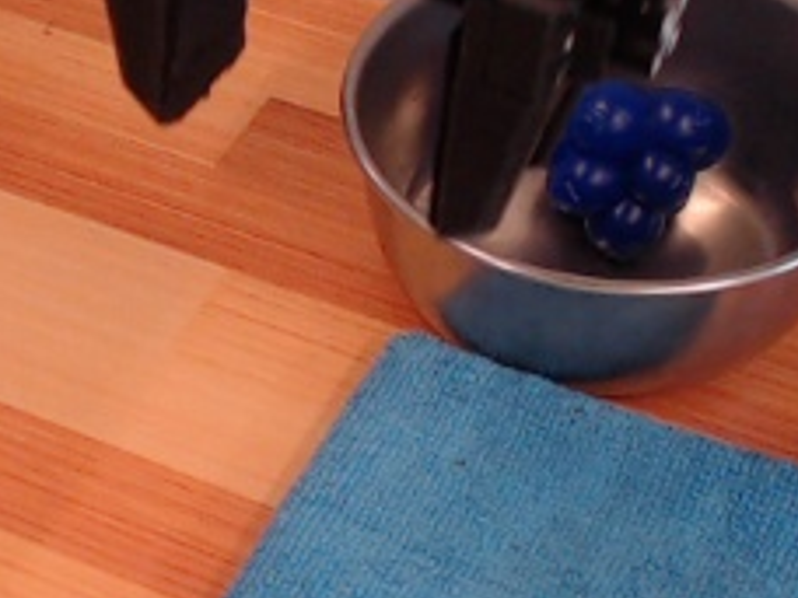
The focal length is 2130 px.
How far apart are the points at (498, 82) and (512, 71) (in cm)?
0.3
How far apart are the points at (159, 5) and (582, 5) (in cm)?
6.9
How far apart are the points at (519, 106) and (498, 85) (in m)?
0.004
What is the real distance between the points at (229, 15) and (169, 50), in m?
0.020
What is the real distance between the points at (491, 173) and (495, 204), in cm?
0.7
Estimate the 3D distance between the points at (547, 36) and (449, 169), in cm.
3.2
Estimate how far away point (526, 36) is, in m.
0.298
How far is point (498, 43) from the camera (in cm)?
30.1
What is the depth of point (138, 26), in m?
0.336
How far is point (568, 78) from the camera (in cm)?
31.0
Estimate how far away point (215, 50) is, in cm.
35.7
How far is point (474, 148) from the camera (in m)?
0.316
